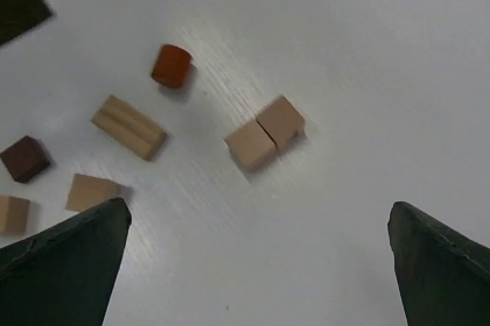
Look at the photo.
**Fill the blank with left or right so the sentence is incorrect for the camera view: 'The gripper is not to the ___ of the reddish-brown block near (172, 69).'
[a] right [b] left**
a

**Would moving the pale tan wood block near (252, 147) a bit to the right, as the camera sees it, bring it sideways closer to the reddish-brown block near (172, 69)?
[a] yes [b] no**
b

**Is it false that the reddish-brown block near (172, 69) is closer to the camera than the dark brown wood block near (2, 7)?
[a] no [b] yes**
b

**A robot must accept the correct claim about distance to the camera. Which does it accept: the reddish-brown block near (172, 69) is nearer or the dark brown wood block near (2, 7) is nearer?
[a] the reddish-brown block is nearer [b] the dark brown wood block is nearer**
b

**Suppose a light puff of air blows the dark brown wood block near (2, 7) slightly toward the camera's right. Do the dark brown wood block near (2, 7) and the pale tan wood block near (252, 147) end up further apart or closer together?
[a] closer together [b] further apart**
a

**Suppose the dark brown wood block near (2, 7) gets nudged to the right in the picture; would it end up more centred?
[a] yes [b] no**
a

